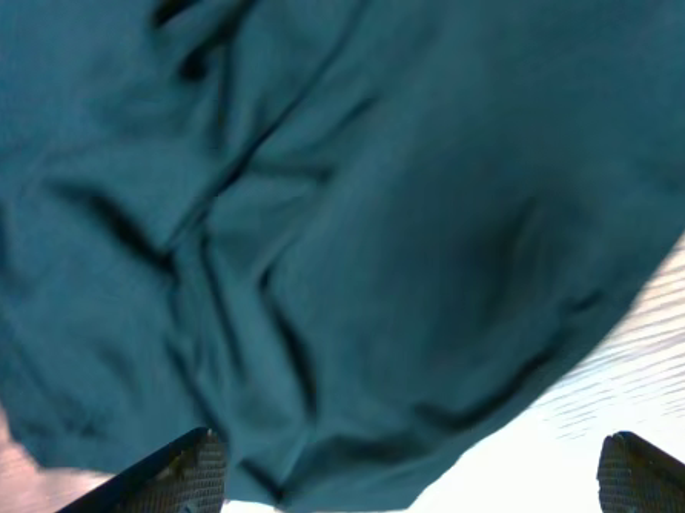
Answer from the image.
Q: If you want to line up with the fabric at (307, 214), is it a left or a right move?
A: left
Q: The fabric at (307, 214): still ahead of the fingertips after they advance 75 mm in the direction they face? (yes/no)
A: Yes.
